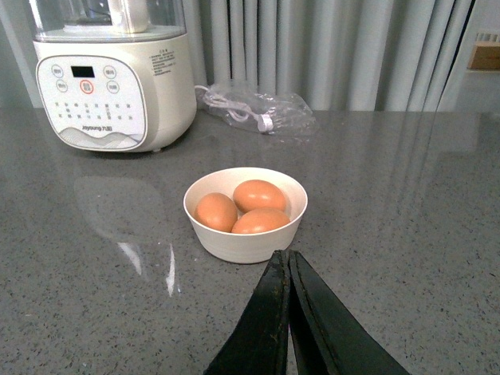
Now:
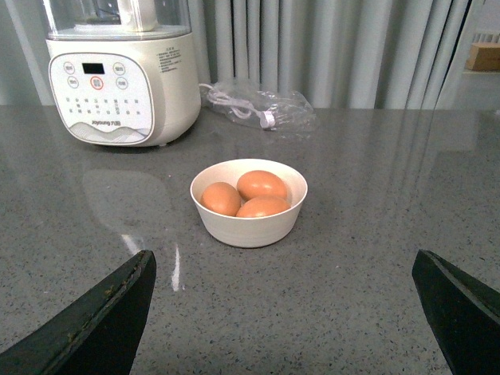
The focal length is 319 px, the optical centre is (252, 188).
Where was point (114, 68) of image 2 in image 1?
[104, 71]
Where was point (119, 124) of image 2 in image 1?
[110, 130]
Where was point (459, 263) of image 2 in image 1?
[468, 280]
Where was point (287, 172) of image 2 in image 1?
[286, 182]
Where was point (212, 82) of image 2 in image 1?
[208, 84]
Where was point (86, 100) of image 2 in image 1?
[76, 105]
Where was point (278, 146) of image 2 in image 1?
[276, 151]
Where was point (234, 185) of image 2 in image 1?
[230, 196]
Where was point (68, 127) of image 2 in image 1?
[58, 132]
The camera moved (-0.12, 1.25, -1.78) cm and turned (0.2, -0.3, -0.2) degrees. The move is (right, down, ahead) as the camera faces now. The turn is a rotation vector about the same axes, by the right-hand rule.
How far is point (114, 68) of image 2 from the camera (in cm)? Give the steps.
In image 1: (104, 71)
Lens distortion: small
With the camera's turn undone = (104, 71) rotated by (-0.2, 0.3, 0.2) degrees = (107, 72)
Parallax in x = 107 - 114 = -7 px, too small to triangulate
Estimated depth: about 42.9 cm
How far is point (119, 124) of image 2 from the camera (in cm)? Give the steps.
In image 1: (110, 130)
Lens distortion: small
With the camera's turn undone = (110, 130) rotated by (-0.2, 0.3, 0.2) degrees = (112, 131)
Parallax in x = 112 - 119 = -7 px, too small to triangulate
Estimated depth: about 46.9 cm
